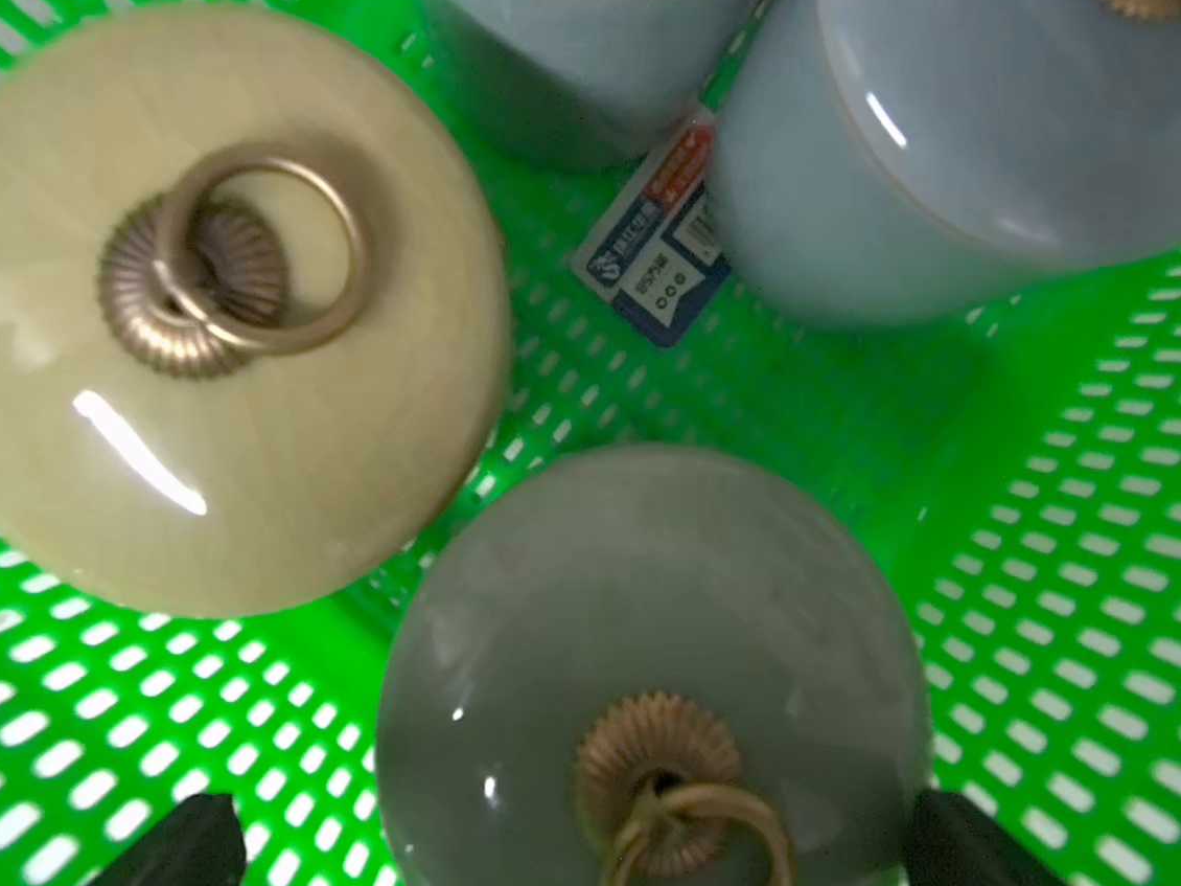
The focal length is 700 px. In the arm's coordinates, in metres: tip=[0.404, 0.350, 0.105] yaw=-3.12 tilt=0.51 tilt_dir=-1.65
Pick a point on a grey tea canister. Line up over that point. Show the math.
Grey tea canister: pixel (647, 666)
Going straight down, the gripper lands at: (571, 829)
Error right in the image ≈ 0.009 m
Error up in the image ≈ 0.022 m
Image right, in the arm's axes = (cos(yaw), sin(yaw)) = (cos(-3.12), sin(-3.12)) = (-1.000, -0.022)
Image up, in the arm's axes = (-sin(yaw), cos(yaw)) = (0.022, -1.000)
Move = error right * image right + error up * image up = 0.009 * (-1.000, -0.022) + 0.022 * (0.022, -1.000) = (-0.009, -0.022) m
Goal = tip + move = (0.404, 0.350) + (-0.009, -0.022) = (0.395, 0.328) m
Distance to move = sqrt((-0.009)^2 + (-0.022)^2) = 0.024 m
Already lined up (within 0.02 m)? 0.024 >= 0.02, so no
